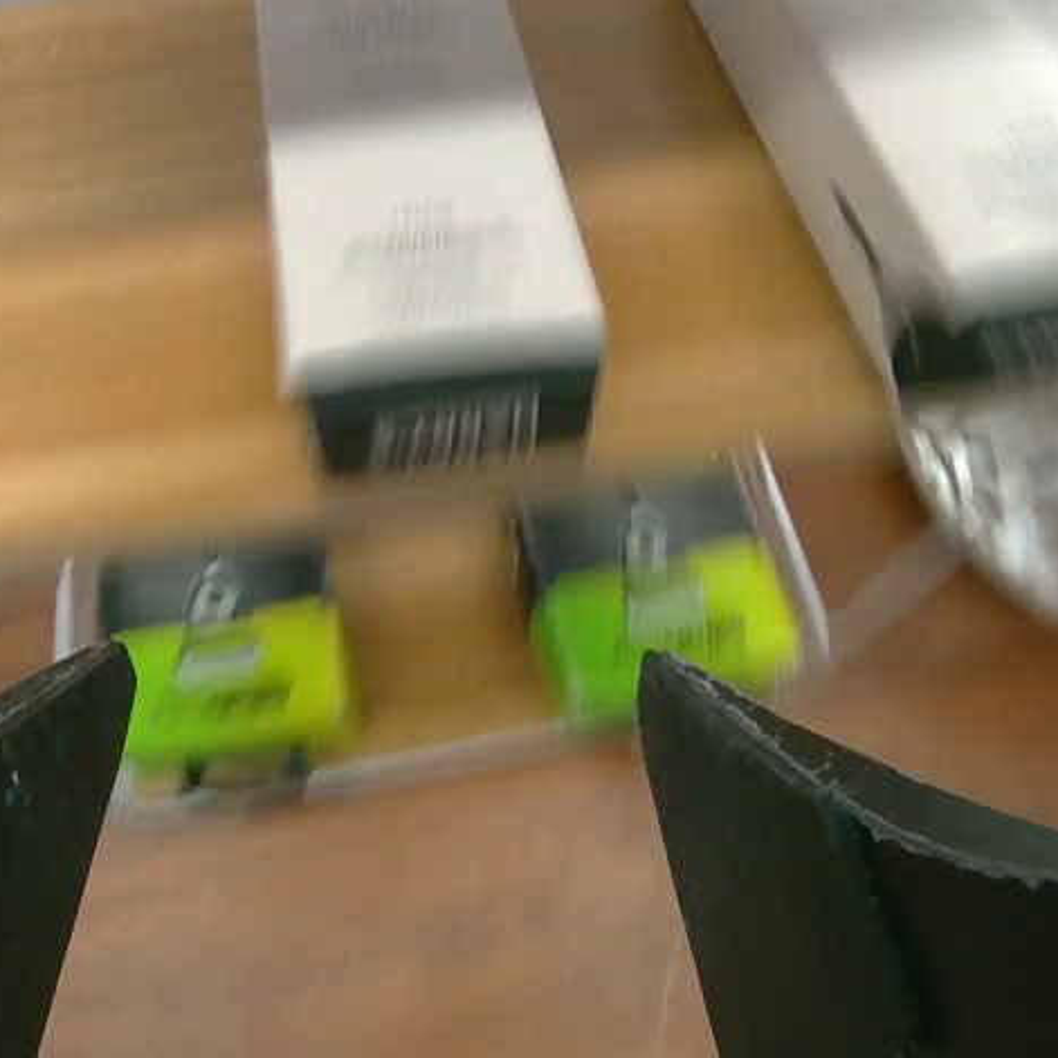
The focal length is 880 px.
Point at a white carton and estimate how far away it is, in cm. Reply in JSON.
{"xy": [443, 322], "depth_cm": 15.3}
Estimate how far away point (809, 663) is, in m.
0.416
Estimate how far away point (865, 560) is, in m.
0.439
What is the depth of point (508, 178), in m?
0.168
